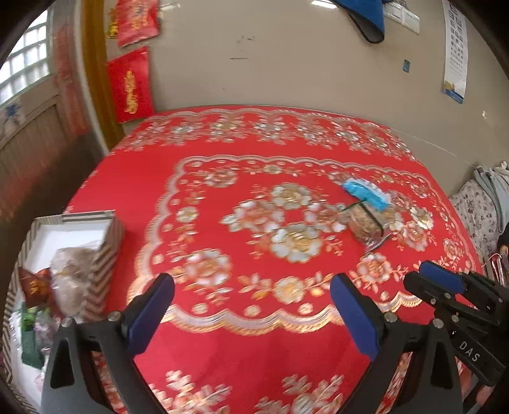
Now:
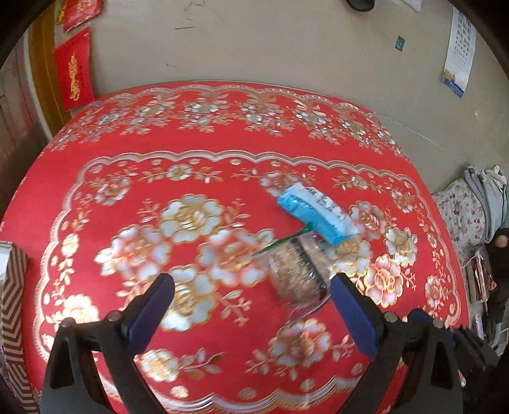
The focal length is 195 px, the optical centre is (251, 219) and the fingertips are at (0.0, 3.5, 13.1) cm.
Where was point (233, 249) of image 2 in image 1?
[324, 213]
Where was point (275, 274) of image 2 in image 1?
[355, 221]
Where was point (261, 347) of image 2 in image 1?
[353, 269]
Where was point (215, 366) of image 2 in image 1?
[328, 283]
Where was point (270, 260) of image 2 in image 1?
[350, 214]
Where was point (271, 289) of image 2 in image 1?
[351, 234]
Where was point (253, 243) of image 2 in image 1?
[334, 210]
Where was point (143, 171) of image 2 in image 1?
[243, 167]
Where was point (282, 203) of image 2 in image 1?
[346, 187]
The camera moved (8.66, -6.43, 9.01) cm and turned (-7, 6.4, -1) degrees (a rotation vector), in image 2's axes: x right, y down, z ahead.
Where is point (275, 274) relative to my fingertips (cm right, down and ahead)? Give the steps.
Same point in image 1: (355, 221)
Lens distortion: large, but it mostly cancels out here
Without the rotation = (355, 221) rotated by (7, -6.4, 1) degrees = (329, 199)
Parallax in y = 199 - 274 = -75 px
Pixels from centre = 199 - 219 = -20 px
Depth = (focal length * move down - pixels from centre * move ahead) / parallax = (195 * (-6.43) - (-20) * 9.01) / (-75) = (-1253.85 - (-180.2)) / (-75) = -1073.65 / (-75) = 14.3 cm
Right of the camera ~ 1.8 cm
Down from the camera ~ 4.2 cm
Offset = (right, down, depth) - fingertips = (1.8, 4.2, 14.3) - (0.0, 3.5, 13.1) = (1.8, 0.7, 1.2) cm
Between the fingers? maybe
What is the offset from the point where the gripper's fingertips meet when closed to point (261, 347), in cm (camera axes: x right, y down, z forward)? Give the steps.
Same point in image 1: (353, 269)
Lens distortion: too large to triangulate
Depth ~ 12.7 cm
Right of the camera ~ 0.8 cm
Down from the camera ~ 9.9 cm
Offset = (right, down, depth) - fingertips = (0.8, 9.9, 12.7) - (0.0, 3.5, 13.1) = (0.8, 6.4, -0.4) cm
Between the fingers? no
